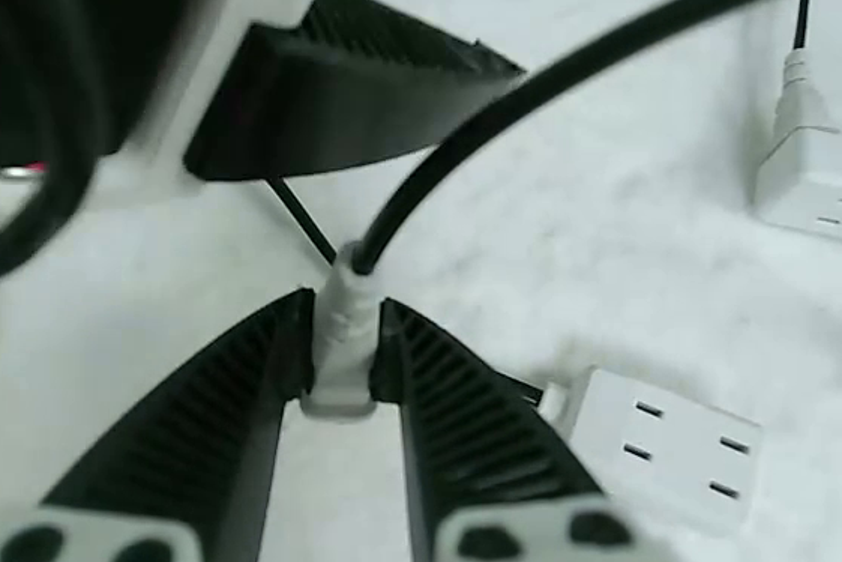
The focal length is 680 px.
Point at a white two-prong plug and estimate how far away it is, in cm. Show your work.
Position in the image: (339, 361)
Endpoints: (314, 328), (379, 332)
Size in the image = sqrt((379 - 314)**2 + (332 - 328)**2) = 65 px
Actual size ~ 1.3 cm
Distance from the camera = focal length * actual size / size in the image = 680 * 1.3 / 65 = 13.6 cm
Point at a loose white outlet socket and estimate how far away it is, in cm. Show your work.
Position in the image: (670, 448)
Endpoints: (636, 504), (676, 394)
Size in the image = sqrt((676 - 636)**2 + (504 - 394)**2) = 117 px
Actual size ~ 3.2 cm
Distance from the camera = focal length * actual size / size in the image = 680 * 3.2 / 117 = 18.6 cm
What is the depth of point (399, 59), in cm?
9.7
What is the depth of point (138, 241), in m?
0.21
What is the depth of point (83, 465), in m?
0.09
